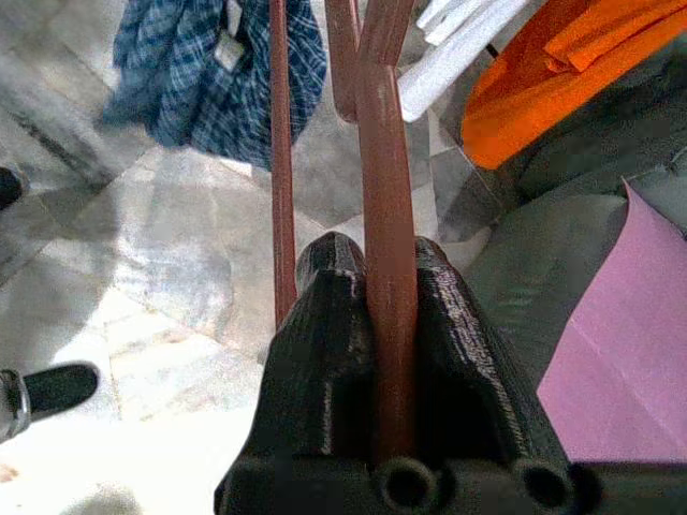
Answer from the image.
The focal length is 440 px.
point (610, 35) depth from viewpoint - 63 centimeters
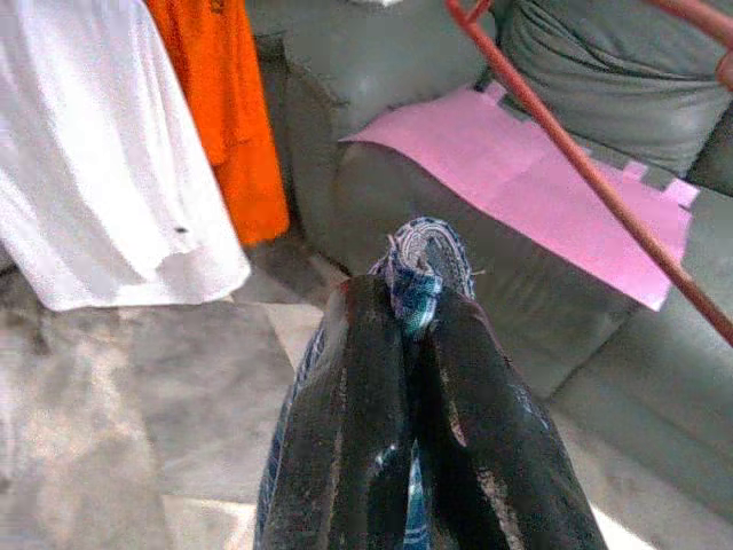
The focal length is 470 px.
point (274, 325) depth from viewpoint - 102 centimeters
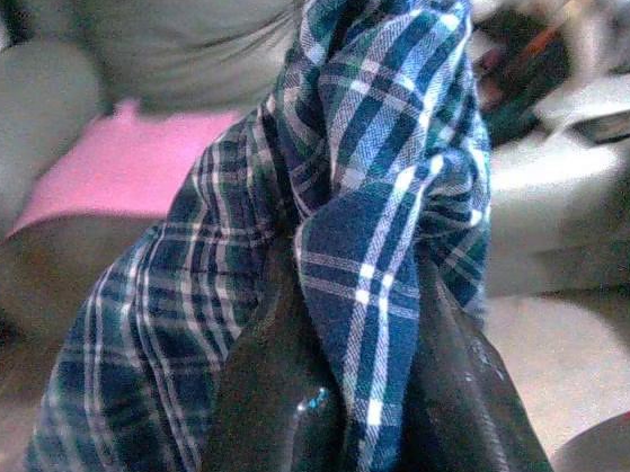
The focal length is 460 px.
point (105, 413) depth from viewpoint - 12 centimeters
